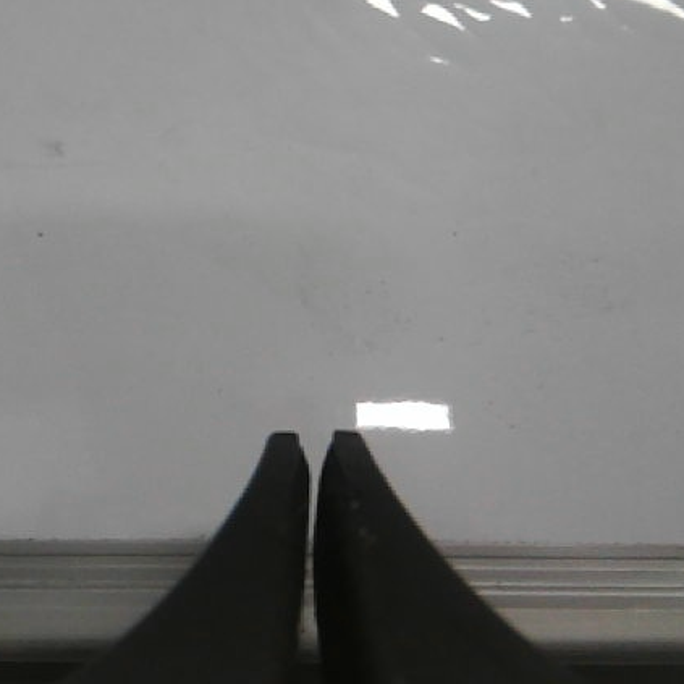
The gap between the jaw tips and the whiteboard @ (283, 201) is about 0.06 meters.
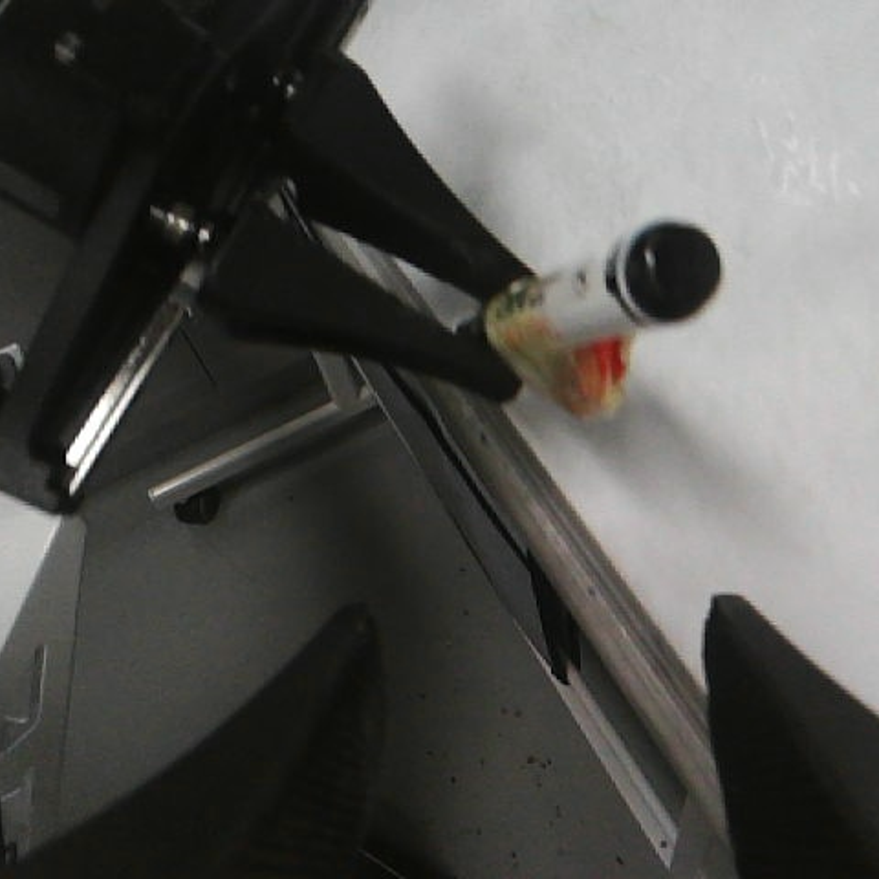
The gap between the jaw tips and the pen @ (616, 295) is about 0.06 meters.
